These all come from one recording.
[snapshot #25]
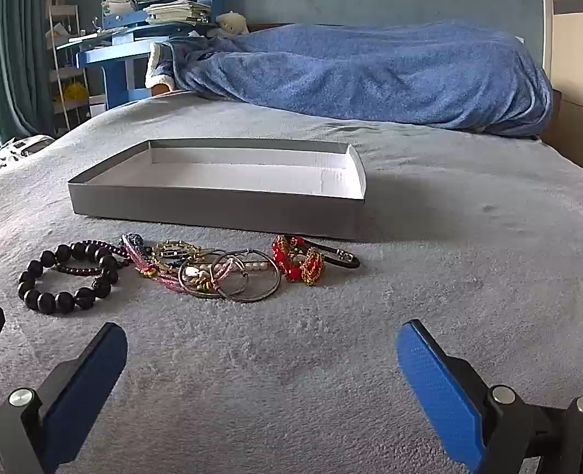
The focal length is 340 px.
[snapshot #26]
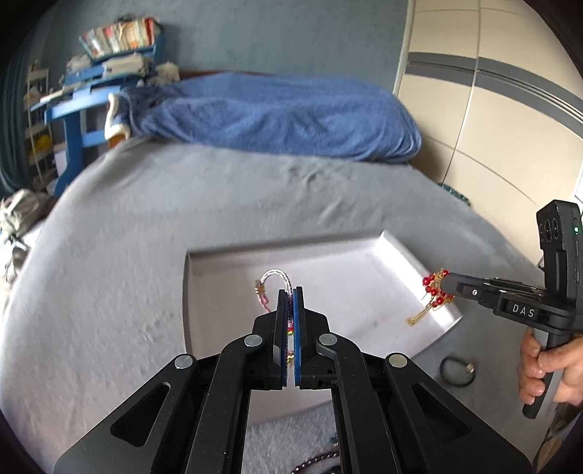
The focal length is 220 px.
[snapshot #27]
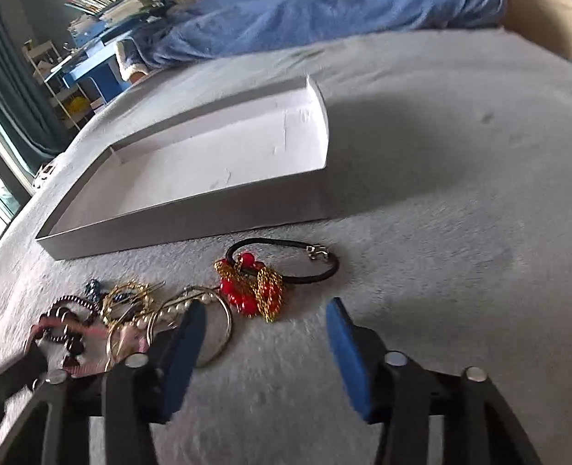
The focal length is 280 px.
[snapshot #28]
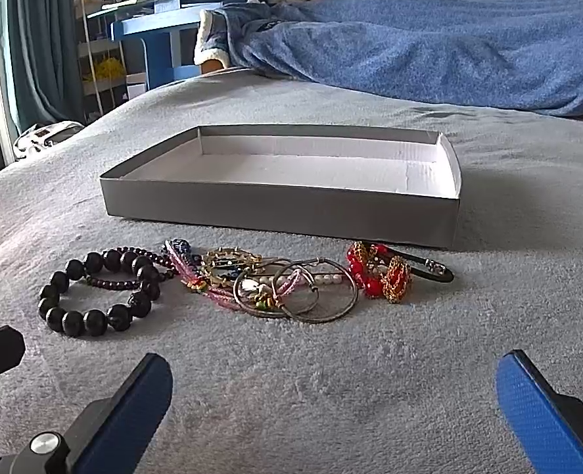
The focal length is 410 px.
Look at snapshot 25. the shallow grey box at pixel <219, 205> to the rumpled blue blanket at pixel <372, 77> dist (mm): 862
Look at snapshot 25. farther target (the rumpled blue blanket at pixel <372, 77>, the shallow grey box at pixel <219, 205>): rumpled blue blanket
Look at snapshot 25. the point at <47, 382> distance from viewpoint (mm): 65
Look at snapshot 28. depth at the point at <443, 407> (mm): 148
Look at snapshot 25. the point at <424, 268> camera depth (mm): 245
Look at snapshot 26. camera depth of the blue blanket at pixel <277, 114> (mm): 766
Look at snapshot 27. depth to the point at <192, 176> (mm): 256
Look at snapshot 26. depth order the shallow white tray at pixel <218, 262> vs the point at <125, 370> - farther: shallow white tray at pixel <218, 262>
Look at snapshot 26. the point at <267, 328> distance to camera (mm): 89
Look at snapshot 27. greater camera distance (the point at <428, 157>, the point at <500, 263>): point at <428, 157>
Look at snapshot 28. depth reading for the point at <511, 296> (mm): 209
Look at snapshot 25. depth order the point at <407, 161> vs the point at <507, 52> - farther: point at <507, 52>
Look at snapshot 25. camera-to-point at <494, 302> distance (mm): 208
